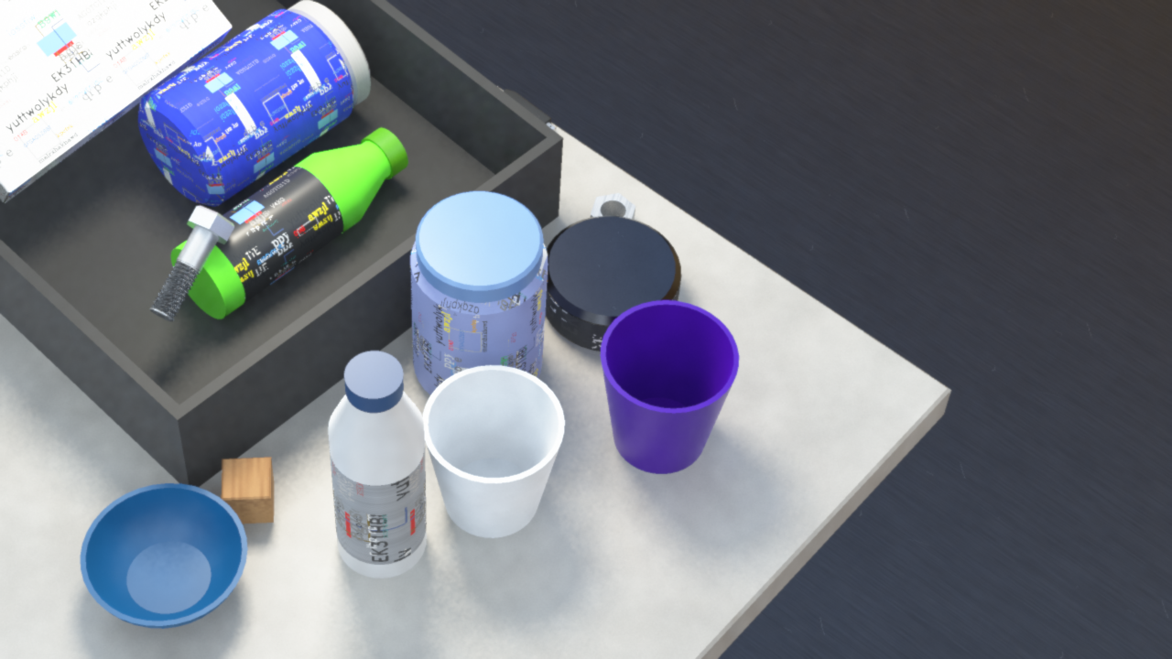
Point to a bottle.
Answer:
(378,469)

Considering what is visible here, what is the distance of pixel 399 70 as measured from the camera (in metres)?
1.448

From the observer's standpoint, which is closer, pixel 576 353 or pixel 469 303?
pixel 469 303

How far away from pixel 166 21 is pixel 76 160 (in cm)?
11.8

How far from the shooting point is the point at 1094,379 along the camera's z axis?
2.540 meters

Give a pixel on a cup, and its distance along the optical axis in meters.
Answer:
(493, 443), 1.296 meters

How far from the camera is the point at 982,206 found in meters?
2.685

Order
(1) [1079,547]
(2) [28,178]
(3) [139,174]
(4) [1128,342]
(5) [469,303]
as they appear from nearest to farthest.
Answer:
(5) [469,303]
(2) [28,178]
(3) [139,174]
(1) [1079,547]
(4) [1128,342]

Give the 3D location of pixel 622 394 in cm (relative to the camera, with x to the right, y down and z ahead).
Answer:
(2.0, 3.6, 124.3)

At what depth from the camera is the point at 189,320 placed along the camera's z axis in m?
1.355

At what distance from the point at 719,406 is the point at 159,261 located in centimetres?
36.9

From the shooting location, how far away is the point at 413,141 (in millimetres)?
1449

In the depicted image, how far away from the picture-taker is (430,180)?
143.0 cm

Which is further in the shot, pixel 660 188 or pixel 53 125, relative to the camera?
pixel 660 188

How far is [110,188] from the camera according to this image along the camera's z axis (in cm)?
141.4

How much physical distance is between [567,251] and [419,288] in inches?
5.32

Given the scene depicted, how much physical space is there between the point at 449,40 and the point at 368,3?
1.389m

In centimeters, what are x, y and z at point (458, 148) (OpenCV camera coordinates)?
(-8.3, -11.7, 144.7)

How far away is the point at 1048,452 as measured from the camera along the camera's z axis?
2477mm
